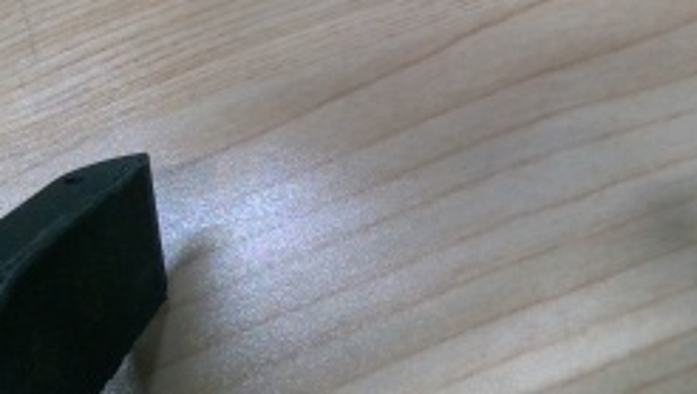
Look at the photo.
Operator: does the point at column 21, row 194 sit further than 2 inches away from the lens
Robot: Yep.
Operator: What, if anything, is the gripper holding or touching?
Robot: The gripper does not appear to be holding anything in the visible part of the scene.
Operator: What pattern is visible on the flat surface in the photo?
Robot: The surface shows a wood grain of roughly parallel, slightly wavy darker lines.
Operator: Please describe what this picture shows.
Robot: The picture shows a close view of a light wood-grained surface with a soft bright reflection, and a dark gripper finger entering from the left edge.
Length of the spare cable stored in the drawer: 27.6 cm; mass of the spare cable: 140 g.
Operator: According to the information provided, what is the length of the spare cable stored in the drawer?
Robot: 27.6 cm
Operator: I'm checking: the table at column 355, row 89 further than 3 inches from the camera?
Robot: Yep.
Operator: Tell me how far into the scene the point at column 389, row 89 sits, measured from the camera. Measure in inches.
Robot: 4.5
